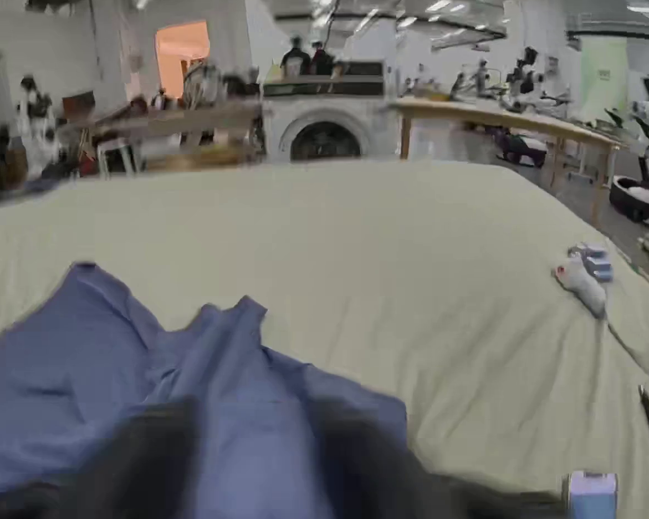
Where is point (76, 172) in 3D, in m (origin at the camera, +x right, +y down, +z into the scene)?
(-3.014, -1.128, 2.953)

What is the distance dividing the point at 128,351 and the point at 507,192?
0.97 meters

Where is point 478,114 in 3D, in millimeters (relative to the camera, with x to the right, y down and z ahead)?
(816, -715, 1403)

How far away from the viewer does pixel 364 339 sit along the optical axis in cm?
36.3

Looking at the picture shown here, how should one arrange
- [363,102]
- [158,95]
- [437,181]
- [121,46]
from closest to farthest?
1. [437,181]
2. [363,102]
3. [158,95]
4. [121,46]

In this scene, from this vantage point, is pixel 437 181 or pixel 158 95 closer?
pixel 437 181

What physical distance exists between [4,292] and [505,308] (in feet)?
2.76

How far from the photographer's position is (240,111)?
4.765 ft

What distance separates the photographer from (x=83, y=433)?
0.679 feet

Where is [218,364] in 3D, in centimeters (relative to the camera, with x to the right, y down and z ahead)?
(-10.3, 10.7, 29.2)

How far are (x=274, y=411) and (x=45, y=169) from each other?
4099mm

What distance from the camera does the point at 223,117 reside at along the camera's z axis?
4.878ft

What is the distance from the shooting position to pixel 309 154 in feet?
5.01

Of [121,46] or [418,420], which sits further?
[121,46]

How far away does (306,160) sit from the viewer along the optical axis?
1.54 m

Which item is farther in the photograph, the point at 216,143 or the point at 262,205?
the point at 216,143

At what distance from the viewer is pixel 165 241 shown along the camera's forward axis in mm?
551

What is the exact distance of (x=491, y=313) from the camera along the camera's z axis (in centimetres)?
40.0

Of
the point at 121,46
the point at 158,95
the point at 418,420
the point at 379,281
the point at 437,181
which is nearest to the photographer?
the point at 418,420

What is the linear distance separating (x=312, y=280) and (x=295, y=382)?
0.640 ft

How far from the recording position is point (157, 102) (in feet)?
9.85

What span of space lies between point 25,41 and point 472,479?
6.46 meters

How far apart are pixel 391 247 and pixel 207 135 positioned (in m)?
2.05
